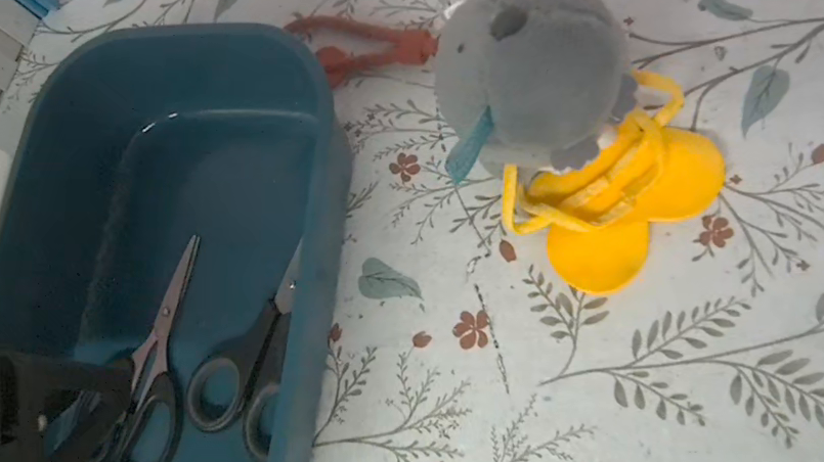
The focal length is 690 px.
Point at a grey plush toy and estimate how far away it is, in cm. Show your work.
Position in the image: (533, 64)
Edge pixels: (436, 82), (629, 64)
Span in the image = √((629 − 436)² + (82 − 64)²) = 194 px
Physical span ≈ 7.5 cm
Depth = focal length × physical span / span in the image = 690 × 7.5 / 194 = 26.7 cm
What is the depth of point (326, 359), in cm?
32.5
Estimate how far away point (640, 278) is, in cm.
29.2
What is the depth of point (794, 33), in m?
0.300
